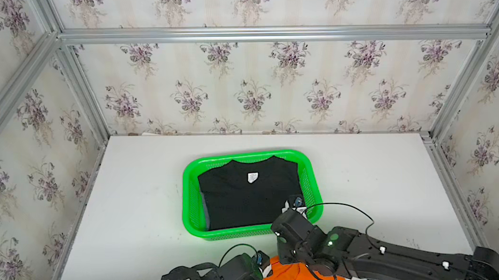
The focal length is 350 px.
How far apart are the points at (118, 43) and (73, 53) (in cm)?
13.4
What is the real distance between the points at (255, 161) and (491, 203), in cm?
70.4
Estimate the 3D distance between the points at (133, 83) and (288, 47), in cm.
50.8
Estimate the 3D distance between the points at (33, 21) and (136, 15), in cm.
25.2
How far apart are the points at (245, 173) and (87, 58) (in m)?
0.592
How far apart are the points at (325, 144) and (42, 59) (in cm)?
87.8
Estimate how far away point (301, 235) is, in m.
0.646
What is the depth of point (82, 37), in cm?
96.4
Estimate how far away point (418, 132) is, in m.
1.267
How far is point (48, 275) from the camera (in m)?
0.950
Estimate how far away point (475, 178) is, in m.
1.080
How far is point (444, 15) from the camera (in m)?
0.961
